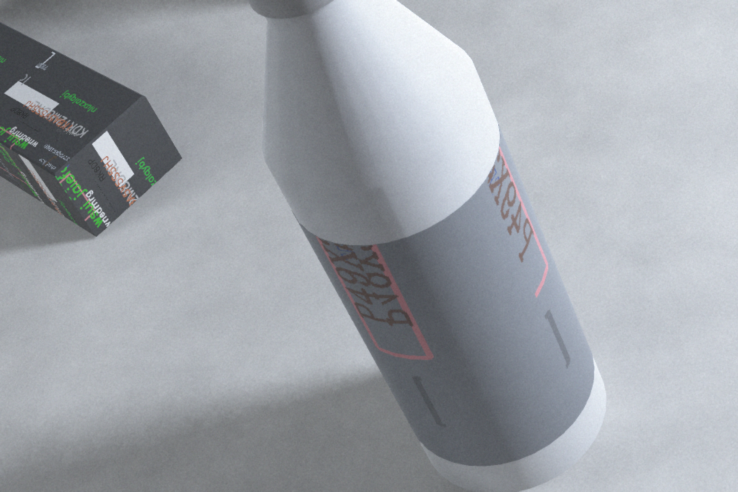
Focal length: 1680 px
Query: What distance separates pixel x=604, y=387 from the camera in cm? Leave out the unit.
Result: 52.7
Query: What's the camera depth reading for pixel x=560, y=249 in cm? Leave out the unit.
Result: 57.4
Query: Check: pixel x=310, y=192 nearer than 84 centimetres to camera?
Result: yes
